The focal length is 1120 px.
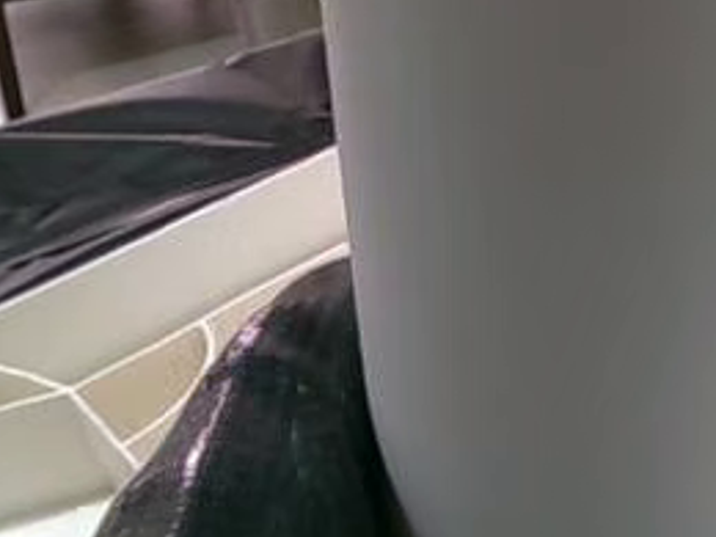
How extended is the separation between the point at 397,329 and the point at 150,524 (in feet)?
0.055

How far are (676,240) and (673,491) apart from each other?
1.5cm

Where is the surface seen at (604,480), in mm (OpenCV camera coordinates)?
(13, 11, 60)

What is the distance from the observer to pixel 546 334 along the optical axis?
0.057 meters

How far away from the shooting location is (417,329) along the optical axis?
0.062 meters

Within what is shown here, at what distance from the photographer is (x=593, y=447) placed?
0.194 ft

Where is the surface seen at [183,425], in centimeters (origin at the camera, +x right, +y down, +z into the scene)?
(-1.0, 0.9, 7.0)

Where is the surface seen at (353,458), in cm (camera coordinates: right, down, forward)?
(0.0, 1.1, 6.8)

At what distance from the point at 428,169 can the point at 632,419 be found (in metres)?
0.017

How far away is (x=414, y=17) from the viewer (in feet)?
0.180

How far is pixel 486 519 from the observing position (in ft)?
0.213

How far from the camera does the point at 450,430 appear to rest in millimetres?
64

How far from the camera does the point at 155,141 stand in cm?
49.7

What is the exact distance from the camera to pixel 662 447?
0.190 ft

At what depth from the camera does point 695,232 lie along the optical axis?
5.3cm
